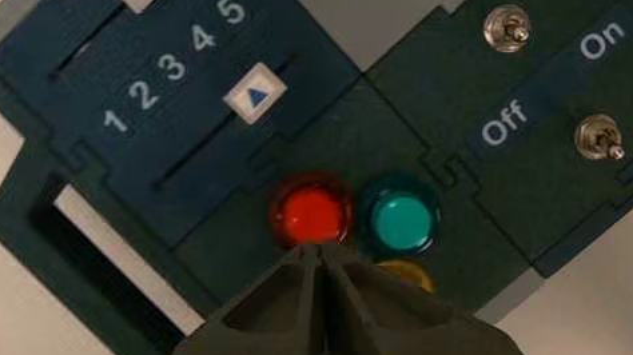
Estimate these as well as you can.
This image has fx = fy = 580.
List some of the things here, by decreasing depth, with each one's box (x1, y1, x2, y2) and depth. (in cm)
green push button: [371, 192, 435, 252], 21.1 cm
red push button: [270, 173, 353, 247], 21.1 cm

